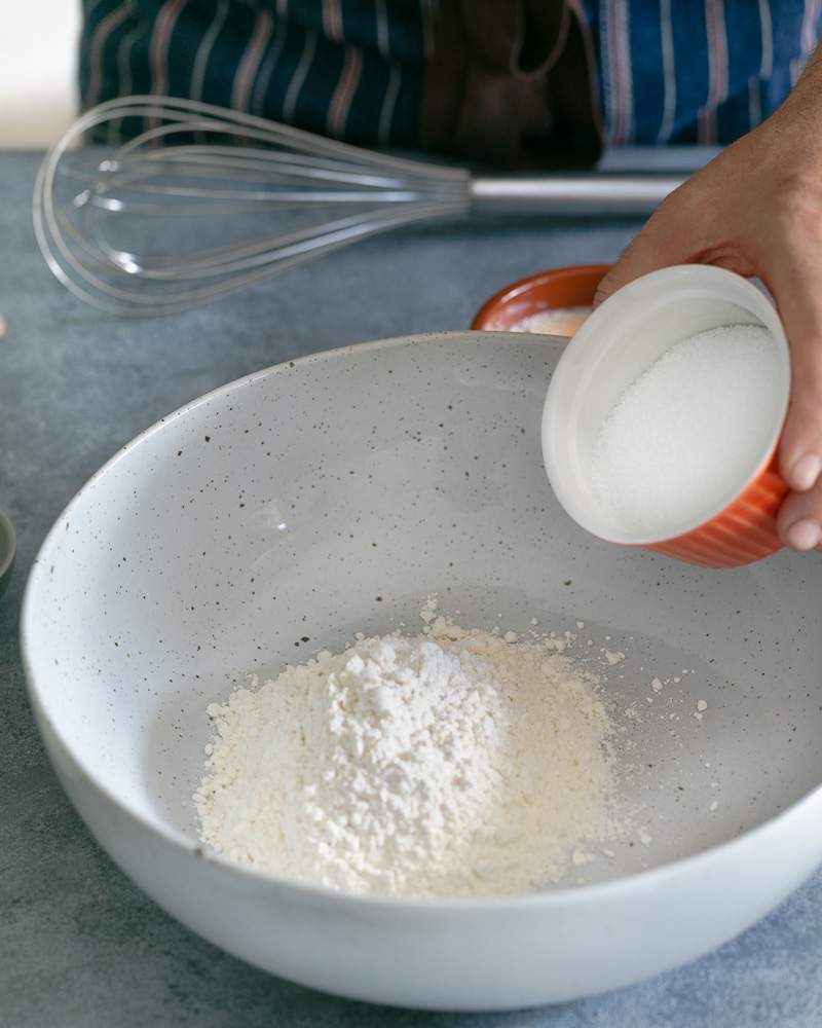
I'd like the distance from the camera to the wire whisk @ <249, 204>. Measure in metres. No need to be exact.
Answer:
0.88 metres.
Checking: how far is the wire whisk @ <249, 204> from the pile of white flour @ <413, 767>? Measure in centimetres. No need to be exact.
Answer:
41 centimetres.
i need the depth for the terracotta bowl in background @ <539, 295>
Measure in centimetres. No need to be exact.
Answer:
69 centimetres.
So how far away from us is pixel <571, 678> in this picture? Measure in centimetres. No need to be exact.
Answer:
60 centimetres.
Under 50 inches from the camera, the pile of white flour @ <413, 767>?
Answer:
Yes.
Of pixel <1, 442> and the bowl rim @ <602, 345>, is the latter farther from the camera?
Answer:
No.
